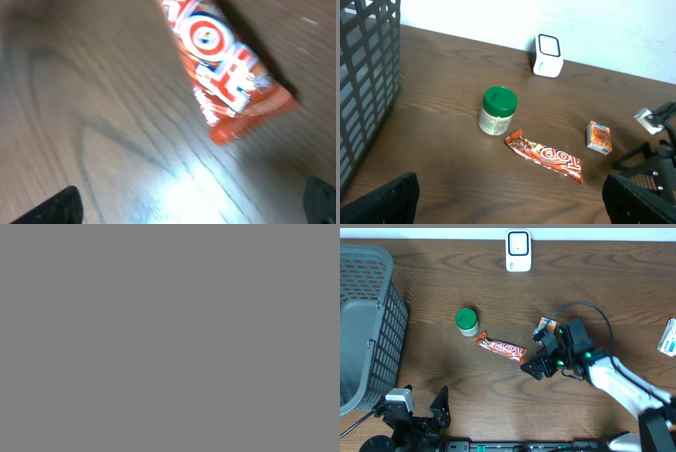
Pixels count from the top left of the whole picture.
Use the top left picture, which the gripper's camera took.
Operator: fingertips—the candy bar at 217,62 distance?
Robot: I'd put it at 83 millimeters.
